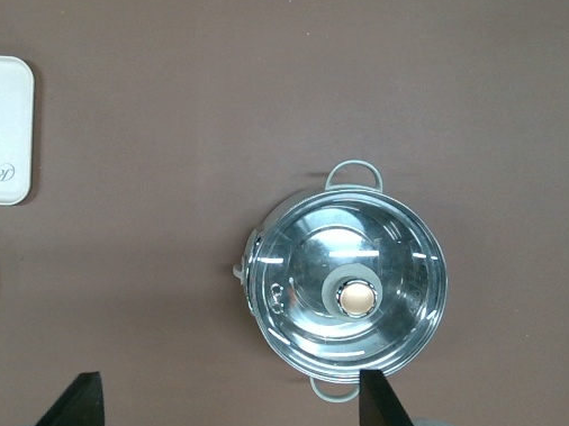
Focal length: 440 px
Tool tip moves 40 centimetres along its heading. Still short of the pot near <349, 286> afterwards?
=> no
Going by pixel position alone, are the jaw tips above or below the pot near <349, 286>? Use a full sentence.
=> In the image, the jaw tips are below the pot near <349, 286>.
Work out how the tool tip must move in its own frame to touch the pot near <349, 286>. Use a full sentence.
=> It's 11.3 centimetres to the right, 5.1 centimetres down and 31.7 centimetres forward.
